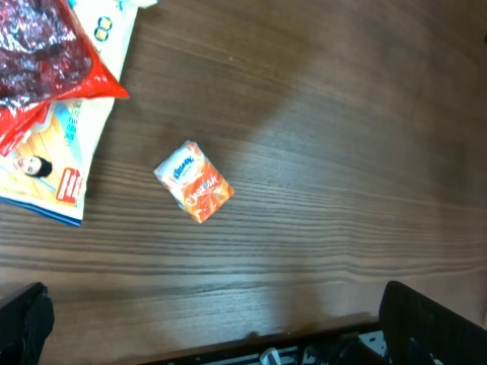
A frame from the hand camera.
length (the small orange pack located at (195, 181))	7.5 cm.
the small orange pack located at (195, 181) - width	5.1 cm.
sensor-to-flat printed pack located at (13, 161) distance	24.3 cm.
nearer of the red packet and the small orange pack located at (195, 181)	The red packet.
